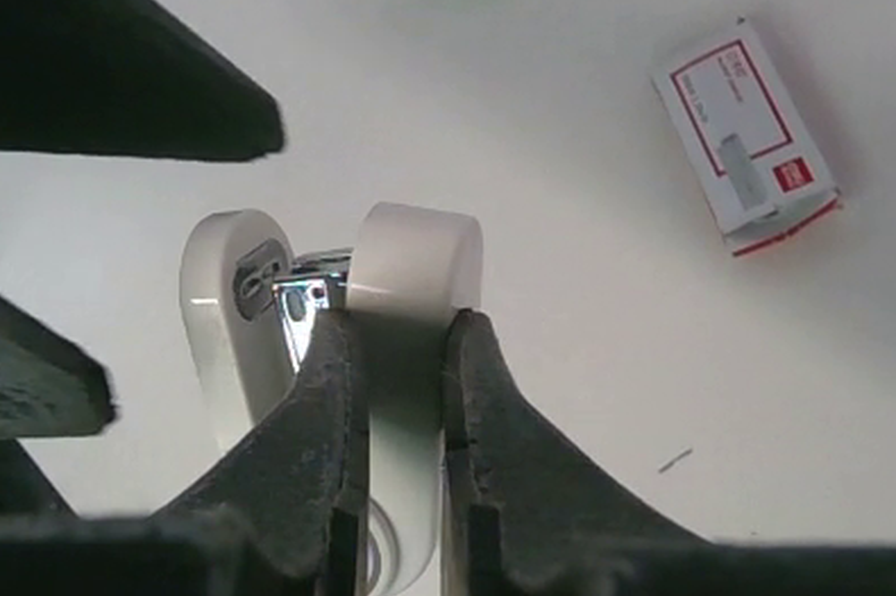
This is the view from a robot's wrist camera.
Tell me if the box seen at <758, 166> is wider than 3 inches. no
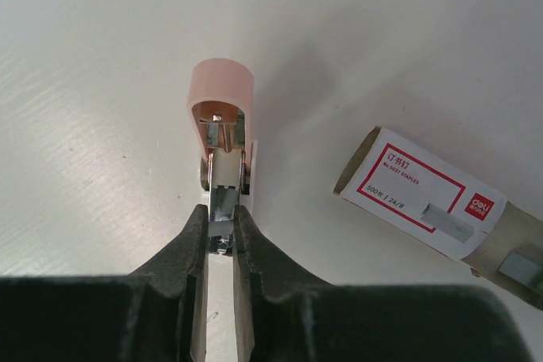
Tell me if the white label seen at <405, 186> is wider than 0.7 inches. yes
